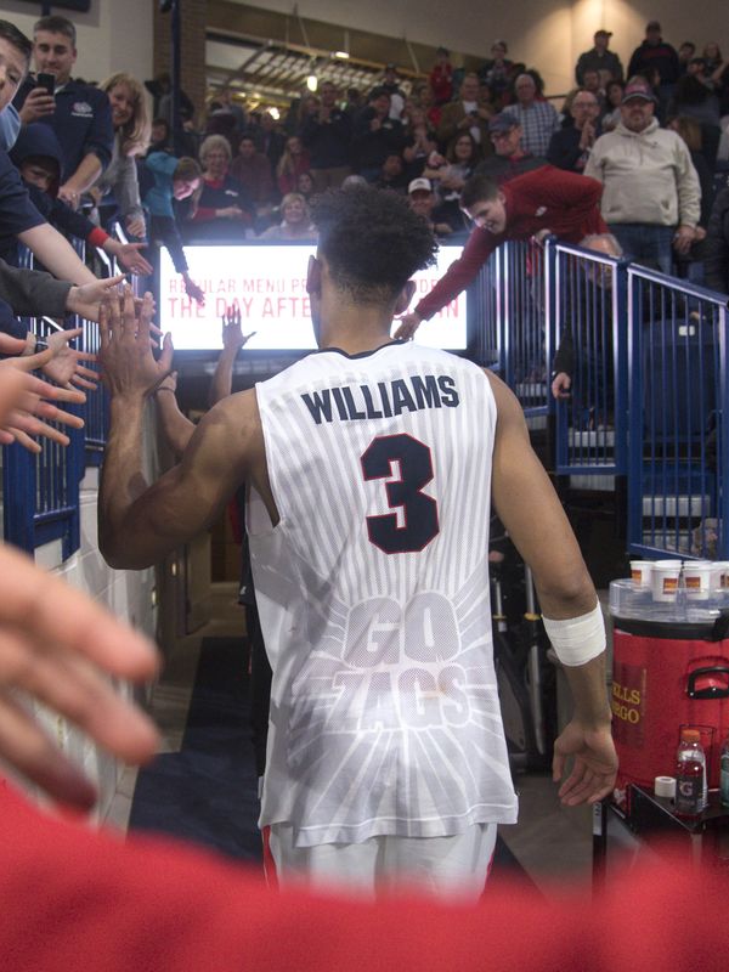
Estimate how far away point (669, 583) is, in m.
3.91
